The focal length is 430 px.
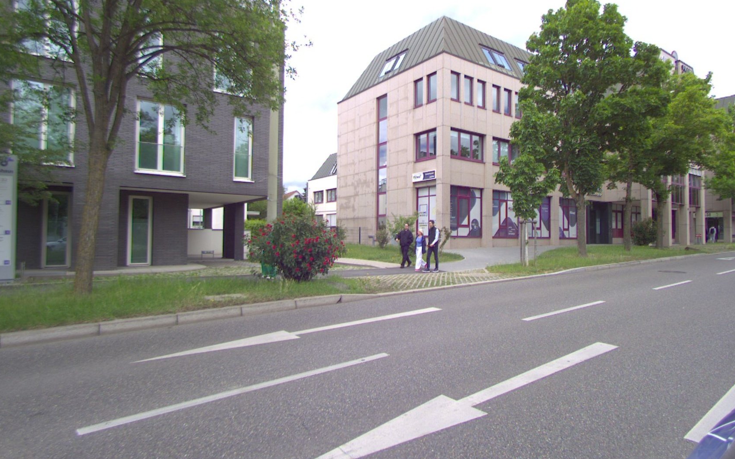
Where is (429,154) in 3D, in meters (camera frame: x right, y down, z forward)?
(4.39, -5.12, 30.39)

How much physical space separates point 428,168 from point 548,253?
27.7 feet

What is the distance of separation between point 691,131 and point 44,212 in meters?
30.7

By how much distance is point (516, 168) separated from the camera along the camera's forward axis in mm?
15813

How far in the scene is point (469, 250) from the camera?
22760 millimetres

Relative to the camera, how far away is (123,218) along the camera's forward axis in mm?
16789

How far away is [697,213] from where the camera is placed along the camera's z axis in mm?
45578

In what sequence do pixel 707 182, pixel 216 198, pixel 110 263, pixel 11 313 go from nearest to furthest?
pixel 11 313 → pixel 110 263 → pixel 216 198 → pixel 707 182

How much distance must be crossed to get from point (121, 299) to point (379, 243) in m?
18.1

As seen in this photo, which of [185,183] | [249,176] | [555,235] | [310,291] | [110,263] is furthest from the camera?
[555,235]

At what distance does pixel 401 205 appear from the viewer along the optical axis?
2769 cm

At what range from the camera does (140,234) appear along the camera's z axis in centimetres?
1737

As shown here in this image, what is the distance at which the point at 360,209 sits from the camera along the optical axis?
104 ft

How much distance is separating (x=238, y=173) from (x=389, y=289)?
11040mm

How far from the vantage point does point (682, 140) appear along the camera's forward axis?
22.0 metres

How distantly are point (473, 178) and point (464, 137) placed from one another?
3852mm

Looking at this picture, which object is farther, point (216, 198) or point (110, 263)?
point (216, 198)

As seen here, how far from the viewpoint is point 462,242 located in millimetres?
25857

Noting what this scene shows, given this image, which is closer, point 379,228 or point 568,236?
point 379,228

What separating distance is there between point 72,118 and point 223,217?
15.2 meters

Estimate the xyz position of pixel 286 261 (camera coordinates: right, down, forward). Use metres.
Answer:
(-1.73, 0.66, 9.33)

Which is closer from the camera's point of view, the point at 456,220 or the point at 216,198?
the point at 216,198

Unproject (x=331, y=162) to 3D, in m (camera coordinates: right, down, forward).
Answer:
(-4.96, -9.03, 60.52)
